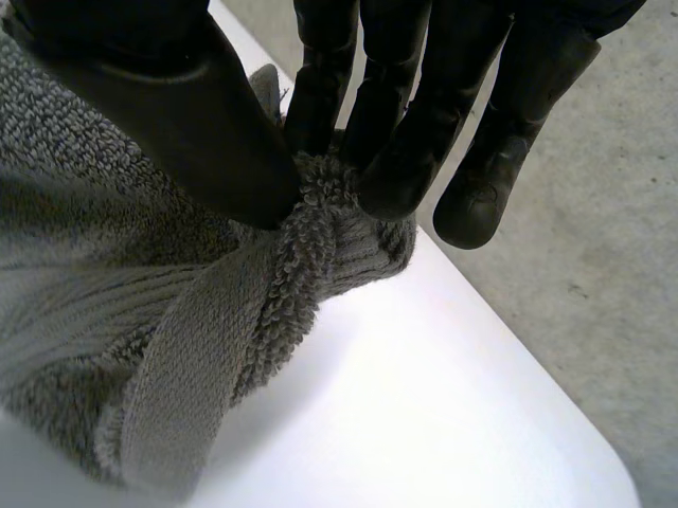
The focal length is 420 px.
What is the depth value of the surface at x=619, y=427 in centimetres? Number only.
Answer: 57.8
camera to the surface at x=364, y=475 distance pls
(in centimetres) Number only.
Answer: 24.6
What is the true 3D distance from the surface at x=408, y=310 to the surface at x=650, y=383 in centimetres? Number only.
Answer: 38.6
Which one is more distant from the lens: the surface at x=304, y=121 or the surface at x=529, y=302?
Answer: surface at x=529, y=302
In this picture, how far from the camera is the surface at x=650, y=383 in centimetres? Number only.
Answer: 55.1
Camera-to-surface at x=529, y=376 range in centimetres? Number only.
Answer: 54.0
